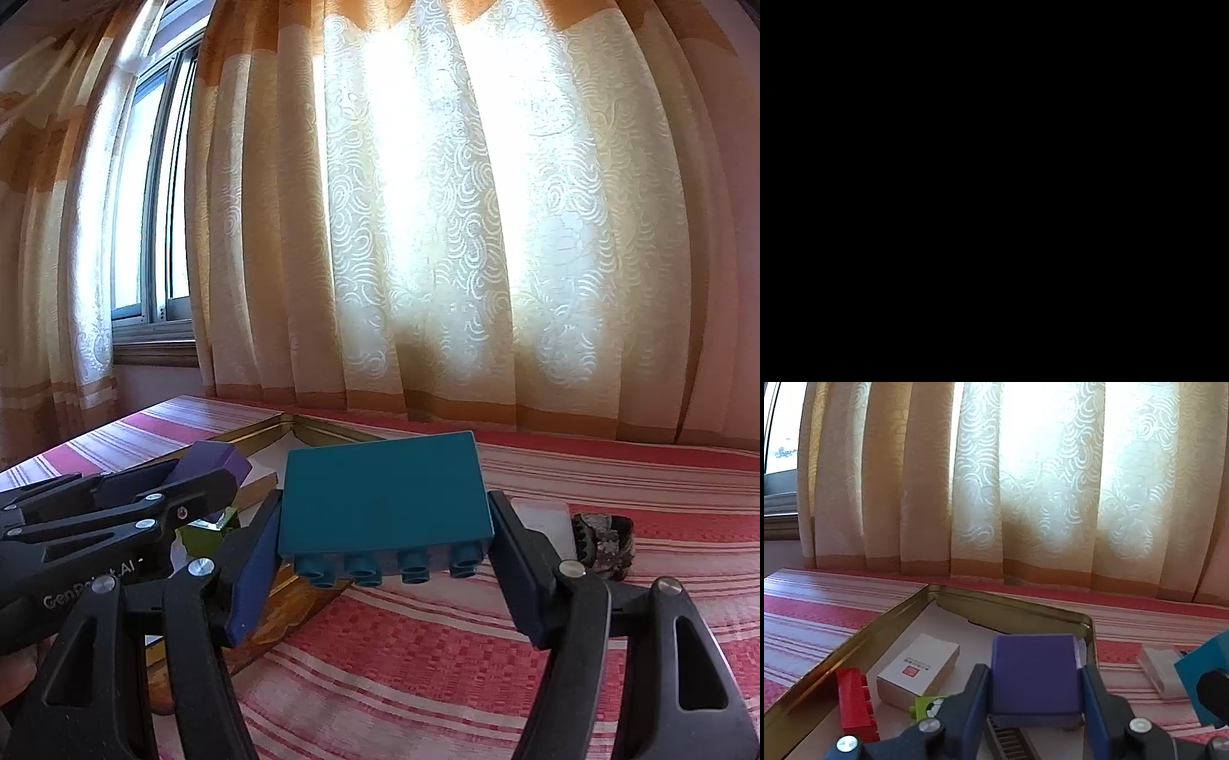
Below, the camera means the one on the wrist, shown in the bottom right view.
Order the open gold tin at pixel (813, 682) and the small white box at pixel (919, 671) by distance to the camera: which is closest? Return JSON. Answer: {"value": "open gold tin"}
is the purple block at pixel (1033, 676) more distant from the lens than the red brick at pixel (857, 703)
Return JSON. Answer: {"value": false}
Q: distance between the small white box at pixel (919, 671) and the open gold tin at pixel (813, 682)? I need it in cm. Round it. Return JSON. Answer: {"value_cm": 9}
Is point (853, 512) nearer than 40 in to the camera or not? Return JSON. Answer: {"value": true}
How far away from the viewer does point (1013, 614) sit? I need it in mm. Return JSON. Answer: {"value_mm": 317}
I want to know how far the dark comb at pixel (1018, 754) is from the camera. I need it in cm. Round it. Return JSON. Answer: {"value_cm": 15}
